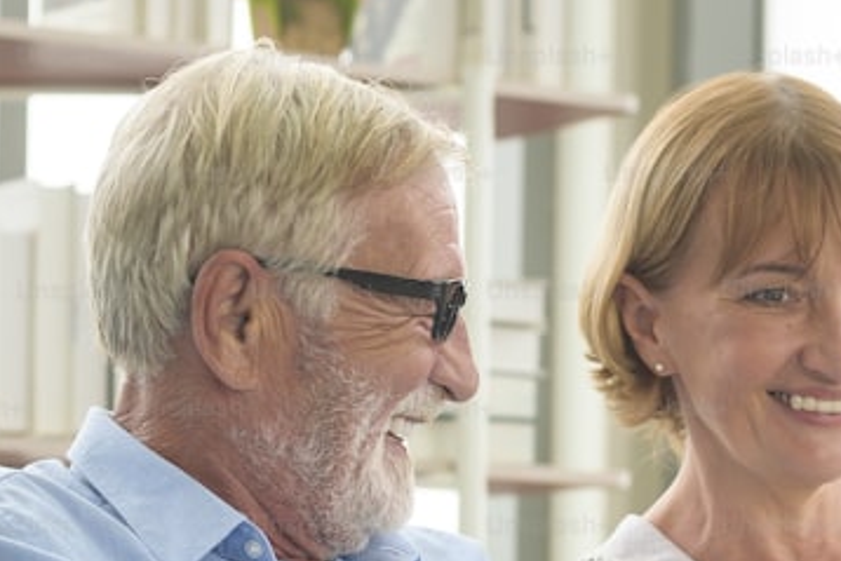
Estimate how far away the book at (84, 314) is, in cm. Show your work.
Edge pixels: (78, 191), (85, 420)
Physical size: about 30.6 cm
Size in the image = sqrt((85 - 78)^2 + (420 - 191)^2) = 229 px
Focal length: about 2710 px
Depth = focal length * physical size / size in the image = 2710 * 30.6 / 229 = 362.1 cm
